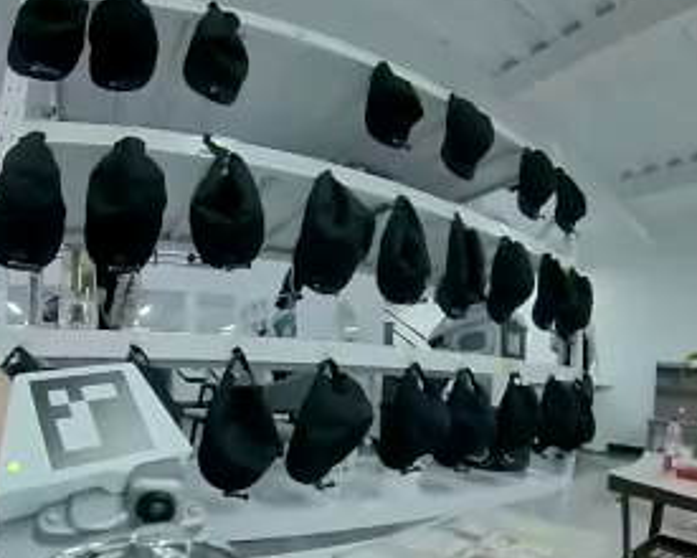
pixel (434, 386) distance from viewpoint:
37.4 inches
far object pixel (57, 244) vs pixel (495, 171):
Pixel (495, 171)
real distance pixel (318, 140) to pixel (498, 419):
44.2 inches
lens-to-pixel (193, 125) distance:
52.0 inches
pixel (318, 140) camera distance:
60.3 inches
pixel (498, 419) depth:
46.1 inches
